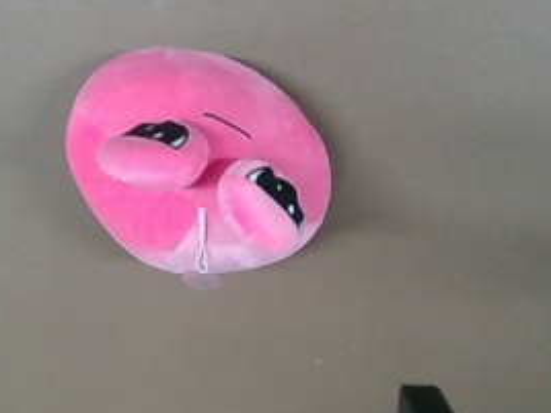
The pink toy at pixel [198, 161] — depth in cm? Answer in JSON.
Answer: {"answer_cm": 44.6}
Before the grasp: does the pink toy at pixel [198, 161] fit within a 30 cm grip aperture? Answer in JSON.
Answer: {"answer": true}
